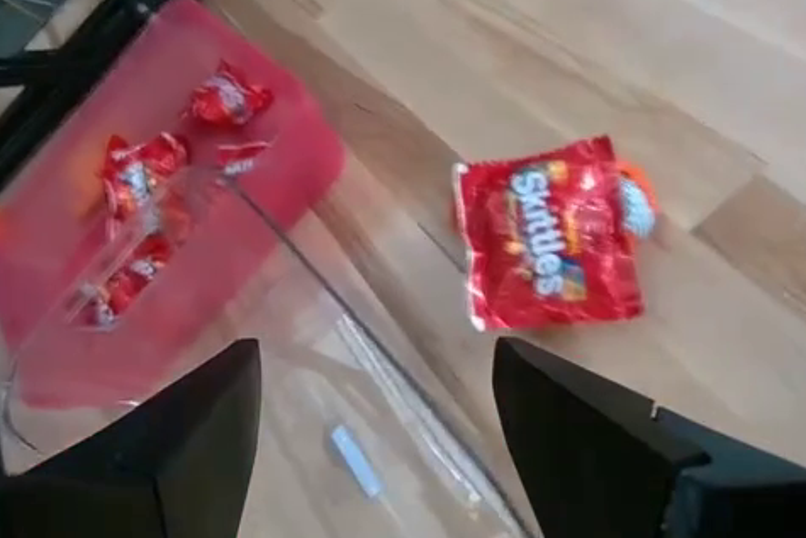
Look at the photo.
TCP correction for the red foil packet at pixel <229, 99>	8.7 centimeters to the left, then 2.9 centimeters up
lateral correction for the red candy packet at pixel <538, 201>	right
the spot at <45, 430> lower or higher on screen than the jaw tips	lower
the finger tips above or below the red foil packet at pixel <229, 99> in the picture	below
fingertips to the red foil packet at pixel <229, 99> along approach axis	32.4 centimeters
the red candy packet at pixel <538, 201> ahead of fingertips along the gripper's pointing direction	15.0 centimeters
